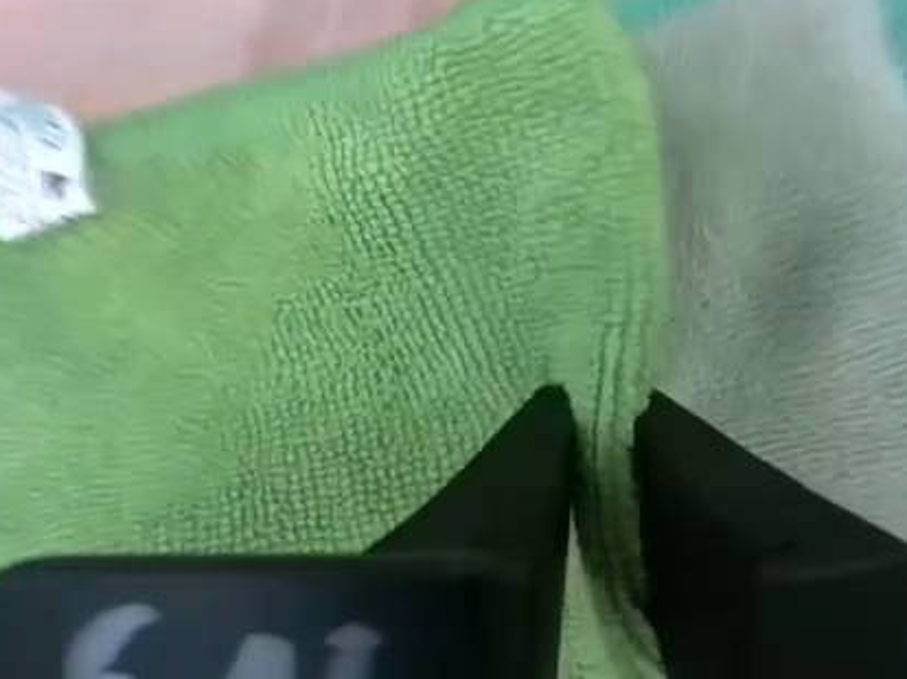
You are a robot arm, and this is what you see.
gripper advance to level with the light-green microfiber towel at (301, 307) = 0.03 m
